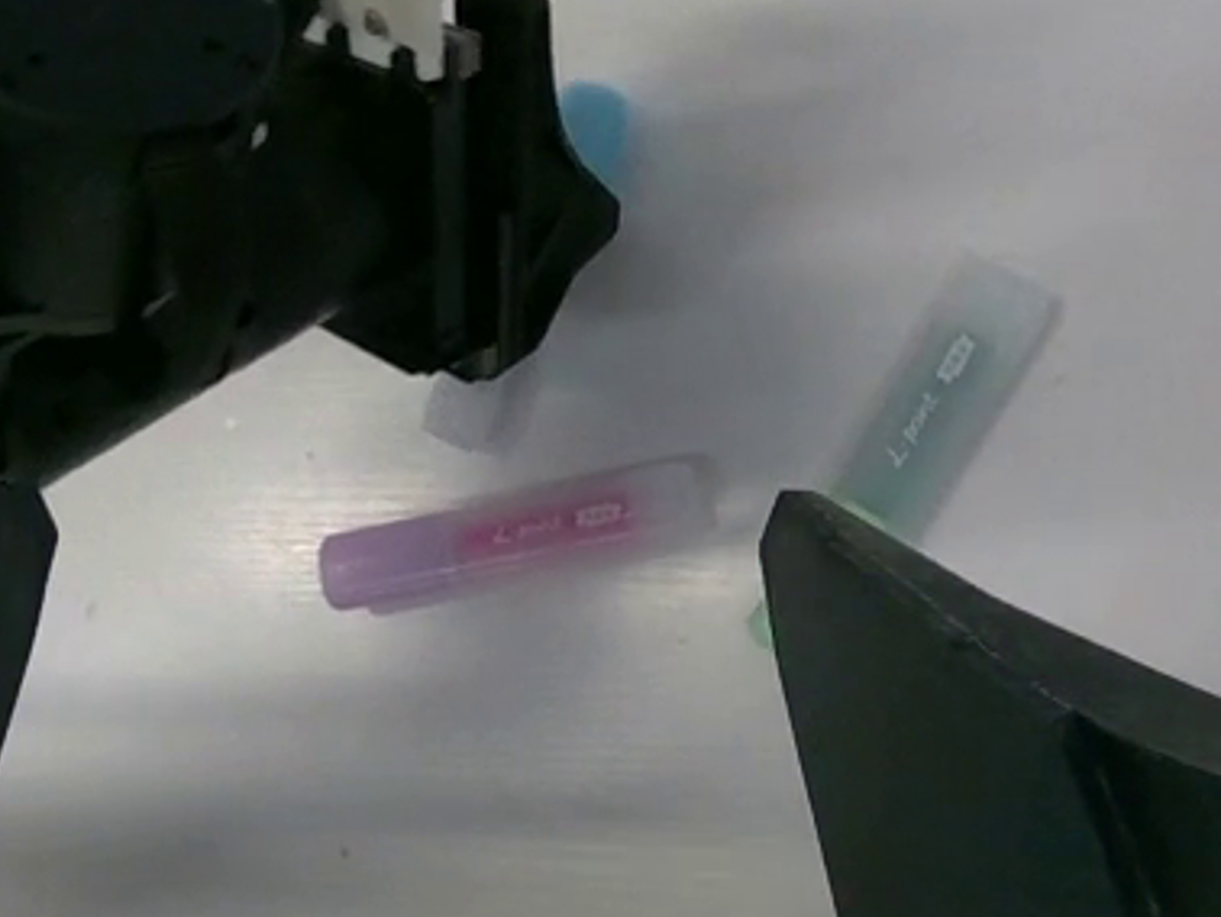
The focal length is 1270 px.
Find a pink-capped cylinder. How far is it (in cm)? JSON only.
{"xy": [647, 508], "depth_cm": 36.3}
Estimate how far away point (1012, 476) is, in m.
0.328
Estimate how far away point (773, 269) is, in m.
0.365
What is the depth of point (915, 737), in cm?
10.0
